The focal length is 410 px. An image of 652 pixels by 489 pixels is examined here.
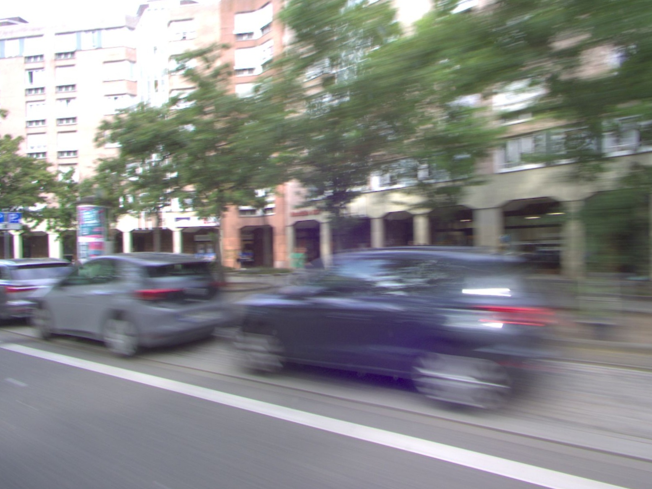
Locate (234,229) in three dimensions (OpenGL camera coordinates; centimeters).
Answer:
(-726, 115, -3378)

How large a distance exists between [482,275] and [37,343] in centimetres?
779

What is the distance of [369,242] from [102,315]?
73.5ft

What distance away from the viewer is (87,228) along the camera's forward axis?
2172cm

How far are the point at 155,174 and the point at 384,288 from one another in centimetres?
1933

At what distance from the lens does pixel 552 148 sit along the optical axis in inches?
276

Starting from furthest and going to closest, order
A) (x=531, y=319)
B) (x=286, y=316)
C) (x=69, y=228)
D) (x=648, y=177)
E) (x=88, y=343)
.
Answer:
(x=69, y=228)
(x=648, y=177)
(x=88, y=343)
(x=286, y=316)
(x=531, y=319)

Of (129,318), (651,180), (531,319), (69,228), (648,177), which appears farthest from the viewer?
(69,228)

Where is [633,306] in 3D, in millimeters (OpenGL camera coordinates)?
(7426, -1432, -9402)

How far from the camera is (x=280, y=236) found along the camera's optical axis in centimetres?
3135

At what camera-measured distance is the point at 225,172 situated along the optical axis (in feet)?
52.3

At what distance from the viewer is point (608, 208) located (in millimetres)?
6871

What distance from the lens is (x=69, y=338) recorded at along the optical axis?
7956 mm

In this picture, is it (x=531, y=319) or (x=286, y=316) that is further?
(x=286, y=316)

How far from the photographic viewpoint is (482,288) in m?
3.77

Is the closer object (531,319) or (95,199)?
(531,319)

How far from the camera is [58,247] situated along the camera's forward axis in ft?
124

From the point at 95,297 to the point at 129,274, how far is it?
31.8 inches

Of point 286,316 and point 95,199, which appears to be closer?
point 286,316

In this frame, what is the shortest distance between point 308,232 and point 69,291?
86.5 ft

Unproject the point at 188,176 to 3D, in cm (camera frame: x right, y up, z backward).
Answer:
(-644, 308, -2013)

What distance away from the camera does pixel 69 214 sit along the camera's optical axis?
29.8m

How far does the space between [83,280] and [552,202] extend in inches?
766
